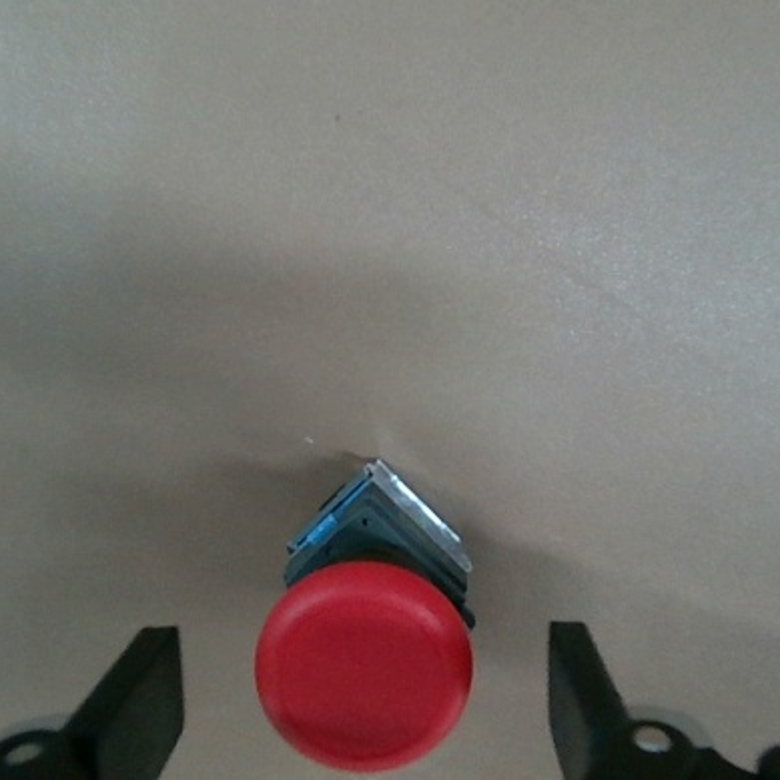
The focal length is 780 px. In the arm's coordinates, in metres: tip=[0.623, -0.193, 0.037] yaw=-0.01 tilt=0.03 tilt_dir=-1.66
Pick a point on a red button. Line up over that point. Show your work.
Red button: pixel (367, 676)
Where the gripper would land: (366, 655)
Offset right in the picture ≈ 0.002 m
Offset up in the picture ≈ 0.010 m, ignoring height (the point only appears below the landing spot because of the viewpoint)
Picture right, in the arm's axes = (cos(yaw), sin(yaw)) = (cos(-0.01), sin(-0.01)) = (1.000, -0.010)
Picture up, in the arm's axes = (-sin(yaw), cos(yaw)) = (0.010, 1.000)
Move = offset right × picture right + offset up × picture up = 0.002 × (1.000, -0.010) + 0.010 × (0.010, 1.000) = (0.002, 0.010) m
New position = tip + move = (0.623, -0.193) + (0.002, 0.010) = (0.625, -0.183) m
Distance to move = √(0.002² + 0.010²) = 0.010 m
Lined up before the move (within 0.02 m)? 0.010 < 0.02, so yes
